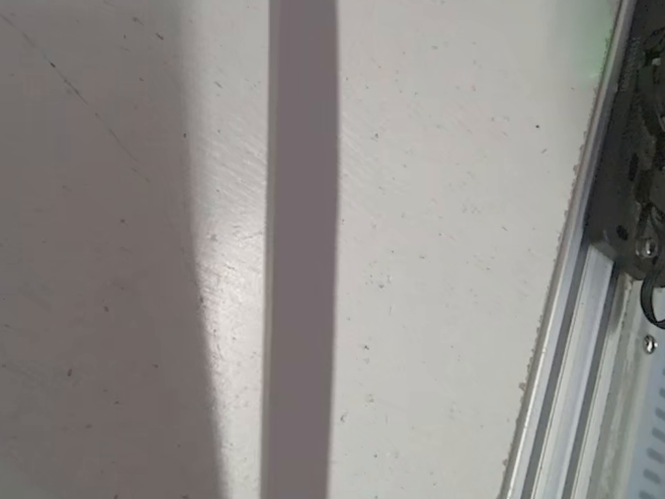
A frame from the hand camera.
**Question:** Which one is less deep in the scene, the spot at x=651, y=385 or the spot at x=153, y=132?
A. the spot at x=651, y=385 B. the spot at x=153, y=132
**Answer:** B

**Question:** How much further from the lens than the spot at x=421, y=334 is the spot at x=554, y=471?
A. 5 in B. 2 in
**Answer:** B

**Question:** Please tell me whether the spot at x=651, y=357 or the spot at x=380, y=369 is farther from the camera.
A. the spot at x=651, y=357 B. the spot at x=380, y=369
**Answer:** A

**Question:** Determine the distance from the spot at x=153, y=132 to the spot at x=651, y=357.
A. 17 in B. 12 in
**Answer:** B

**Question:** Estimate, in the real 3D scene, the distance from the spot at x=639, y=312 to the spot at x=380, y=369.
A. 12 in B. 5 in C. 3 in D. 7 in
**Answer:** D

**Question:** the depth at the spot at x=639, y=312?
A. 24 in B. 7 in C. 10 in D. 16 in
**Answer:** D

